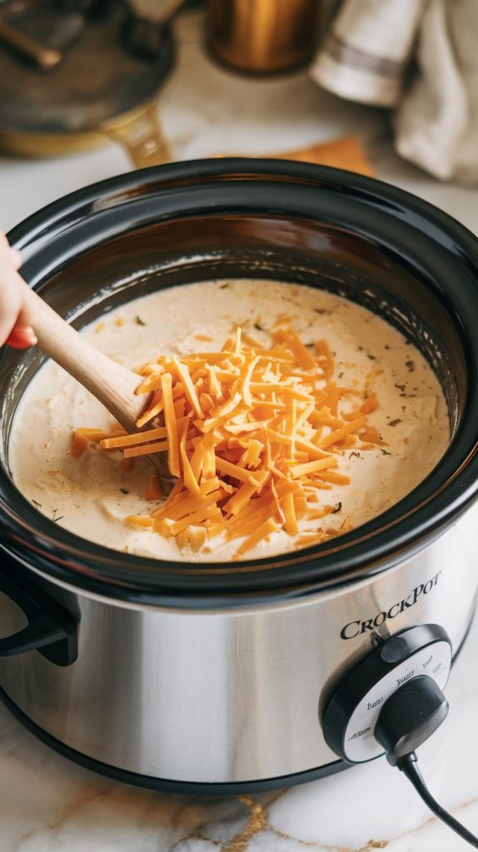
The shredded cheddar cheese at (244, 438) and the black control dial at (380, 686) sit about 6in from each other.
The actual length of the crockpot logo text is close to 2in.
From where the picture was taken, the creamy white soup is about 37in away.
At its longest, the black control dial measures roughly 3in.
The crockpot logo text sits 30in from the camera.
